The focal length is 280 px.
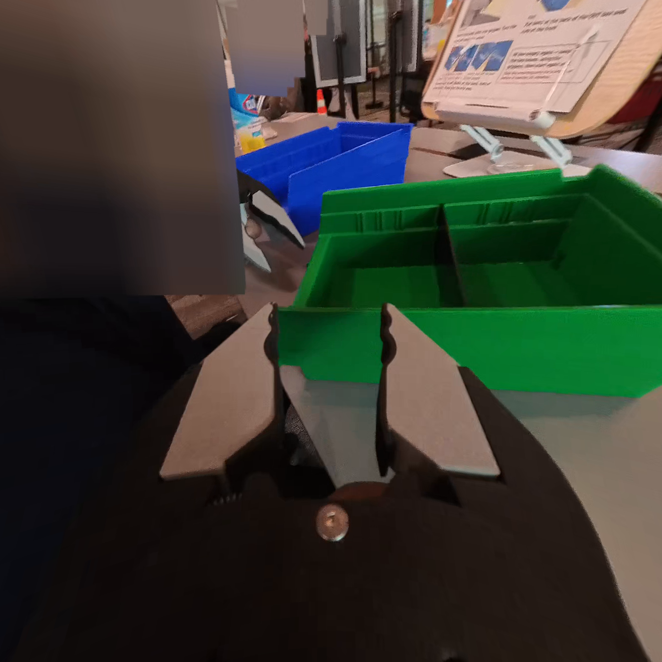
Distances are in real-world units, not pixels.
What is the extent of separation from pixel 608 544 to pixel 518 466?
0.172 meters

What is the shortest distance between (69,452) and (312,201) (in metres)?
0.418

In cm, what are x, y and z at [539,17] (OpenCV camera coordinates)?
(27.8, -41.8, 37.1)

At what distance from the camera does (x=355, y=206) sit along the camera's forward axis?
0.331 m

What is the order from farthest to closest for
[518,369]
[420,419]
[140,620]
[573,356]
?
1. [518,369]
2. [573,356]
3. [420,419]
4. [140,620]

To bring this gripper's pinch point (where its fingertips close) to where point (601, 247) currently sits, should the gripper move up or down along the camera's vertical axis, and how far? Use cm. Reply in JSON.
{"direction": "up", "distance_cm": 6.4}

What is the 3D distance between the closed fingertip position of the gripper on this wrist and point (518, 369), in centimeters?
15.0

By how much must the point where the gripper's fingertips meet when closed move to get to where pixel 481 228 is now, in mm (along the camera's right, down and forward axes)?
(174, -104, 168)

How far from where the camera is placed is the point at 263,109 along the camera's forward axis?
153.1 centimetres

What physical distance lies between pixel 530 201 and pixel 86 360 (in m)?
0.445

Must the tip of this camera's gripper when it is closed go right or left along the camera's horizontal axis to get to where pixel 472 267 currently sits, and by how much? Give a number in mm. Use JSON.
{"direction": "right", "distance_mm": 178}

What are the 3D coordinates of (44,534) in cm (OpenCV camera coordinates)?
(-16.6, 11.8, 16.1)

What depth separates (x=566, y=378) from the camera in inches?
7.94

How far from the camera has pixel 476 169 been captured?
1.857 feet

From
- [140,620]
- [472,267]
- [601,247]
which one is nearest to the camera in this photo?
[140,620]

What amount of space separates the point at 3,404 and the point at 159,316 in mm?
157

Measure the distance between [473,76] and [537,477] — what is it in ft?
2.017

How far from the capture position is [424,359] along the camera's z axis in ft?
0.313

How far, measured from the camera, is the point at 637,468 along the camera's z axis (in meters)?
0.179

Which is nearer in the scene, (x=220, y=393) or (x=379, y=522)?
(x=379, y=522)

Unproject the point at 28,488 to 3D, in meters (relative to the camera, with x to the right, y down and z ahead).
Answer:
(-0.176, 0.092, 0.162)

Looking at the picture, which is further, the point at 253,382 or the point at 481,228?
the point at 481,228

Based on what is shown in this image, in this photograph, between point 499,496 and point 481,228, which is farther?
point 481,228

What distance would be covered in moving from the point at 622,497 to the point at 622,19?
488 mm

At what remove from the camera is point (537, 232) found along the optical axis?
31.5 cm

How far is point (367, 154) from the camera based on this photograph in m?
0.467

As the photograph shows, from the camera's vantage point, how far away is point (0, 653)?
13.9 centimetres
